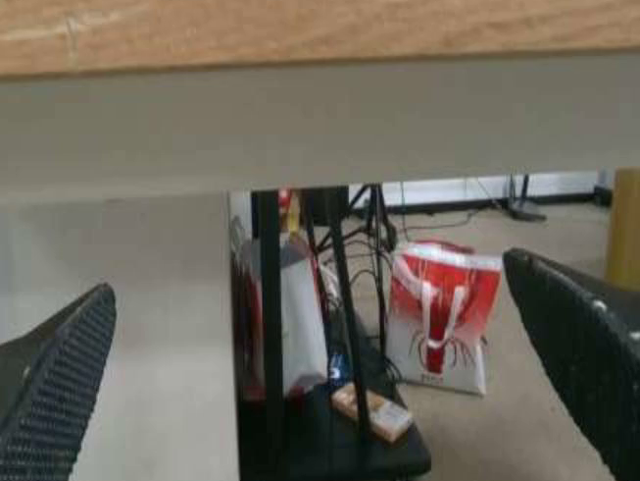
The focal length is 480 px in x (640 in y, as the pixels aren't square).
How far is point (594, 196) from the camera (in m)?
3.144
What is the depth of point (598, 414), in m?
0.089
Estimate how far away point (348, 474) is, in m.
1.022
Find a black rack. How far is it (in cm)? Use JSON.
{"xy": [297, 444], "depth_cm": 109.4}
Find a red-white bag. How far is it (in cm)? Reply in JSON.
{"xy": [444, 287], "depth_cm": 133.6}
